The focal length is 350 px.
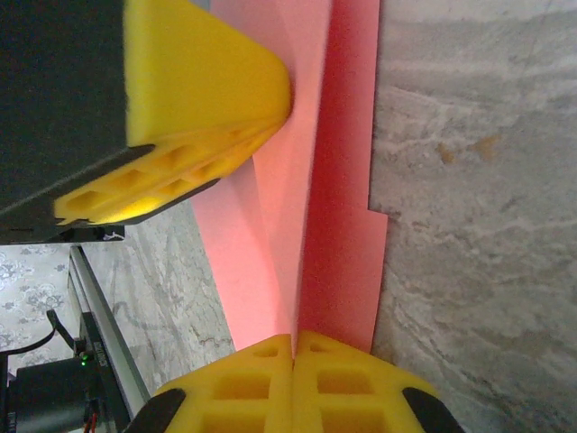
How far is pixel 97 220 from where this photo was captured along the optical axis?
0.097m

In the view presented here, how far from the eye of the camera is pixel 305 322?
10.2cm

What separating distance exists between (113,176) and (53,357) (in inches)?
26.69

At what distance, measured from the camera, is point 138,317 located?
24.6 cm

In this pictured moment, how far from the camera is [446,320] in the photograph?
7.0cm

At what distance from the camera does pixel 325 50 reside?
0.094 meters

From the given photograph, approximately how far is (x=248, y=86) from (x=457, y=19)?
4.5cm

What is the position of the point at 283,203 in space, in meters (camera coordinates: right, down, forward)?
(-0.002, -0.004, 0.107)

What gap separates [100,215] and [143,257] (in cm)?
15.6

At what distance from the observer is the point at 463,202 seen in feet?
0.224

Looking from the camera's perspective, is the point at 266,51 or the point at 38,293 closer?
the point at 266,51

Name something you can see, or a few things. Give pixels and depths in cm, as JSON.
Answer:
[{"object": "paper", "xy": [311, 180], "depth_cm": 9.9}]

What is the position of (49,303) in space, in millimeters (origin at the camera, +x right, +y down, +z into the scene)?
(-399, 144, 578)

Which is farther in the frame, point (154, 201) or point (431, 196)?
point (154, 201)

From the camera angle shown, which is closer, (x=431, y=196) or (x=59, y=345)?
(x=431, y=196)

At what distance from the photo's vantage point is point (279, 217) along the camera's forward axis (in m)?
0.109

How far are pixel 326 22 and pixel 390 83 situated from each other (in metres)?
0.027

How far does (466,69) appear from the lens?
68 millimetres
